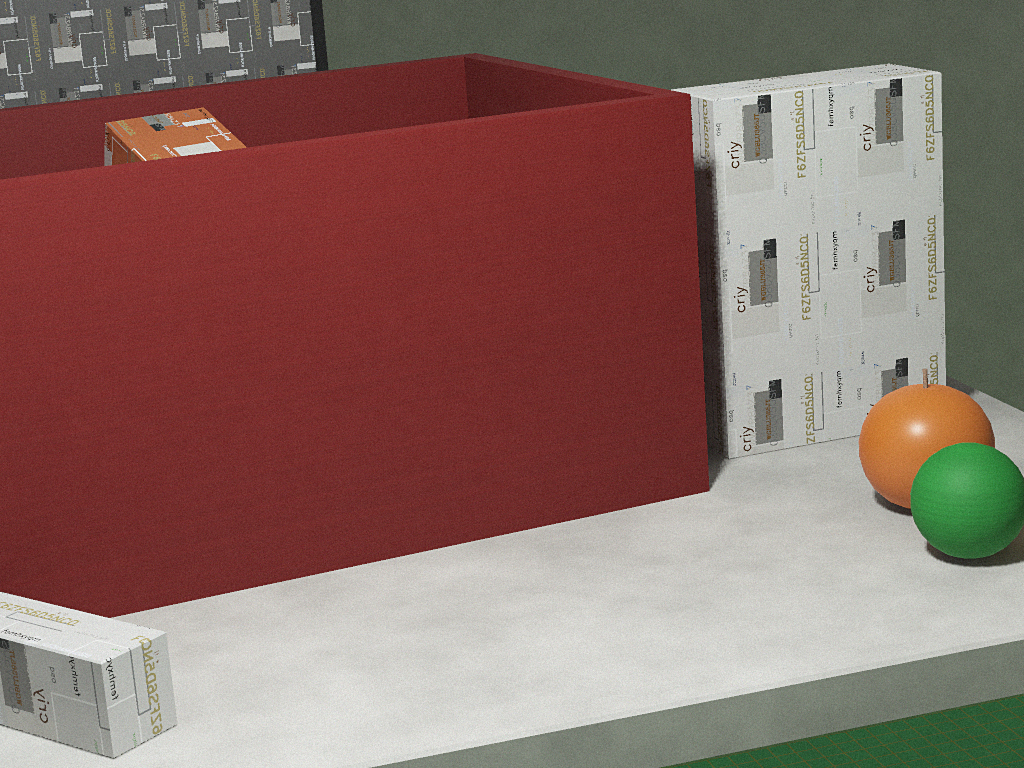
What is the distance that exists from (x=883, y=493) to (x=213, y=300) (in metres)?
0.360

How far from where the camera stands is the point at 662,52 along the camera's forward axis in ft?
13.068

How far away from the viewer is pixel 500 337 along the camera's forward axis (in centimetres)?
105.2

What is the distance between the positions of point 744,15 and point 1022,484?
3.030m

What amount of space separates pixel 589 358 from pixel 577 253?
0.057 m

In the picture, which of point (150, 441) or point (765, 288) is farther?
point (765, 288)

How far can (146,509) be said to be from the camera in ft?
3.271

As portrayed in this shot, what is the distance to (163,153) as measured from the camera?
3.724 ft

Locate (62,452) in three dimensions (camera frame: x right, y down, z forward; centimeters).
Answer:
(-21.6, 3.3, 97.4)

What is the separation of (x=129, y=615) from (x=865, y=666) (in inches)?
14.31

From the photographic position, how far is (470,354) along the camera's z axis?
1.048 metres

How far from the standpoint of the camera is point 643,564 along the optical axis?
3.349 ft

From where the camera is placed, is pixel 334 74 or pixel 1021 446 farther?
pixel 334 74

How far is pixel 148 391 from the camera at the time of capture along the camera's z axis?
984mm

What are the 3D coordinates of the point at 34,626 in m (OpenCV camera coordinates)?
(-0.207, 0.105, 0.878)

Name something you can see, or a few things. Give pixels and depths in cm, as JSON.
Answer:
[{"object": "box", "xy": [817, 250], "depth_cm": 116.2}]

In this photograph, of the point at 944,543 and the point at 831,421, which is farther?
the point at 831,421

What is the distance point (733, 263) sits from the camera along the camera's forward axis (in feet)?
3.761
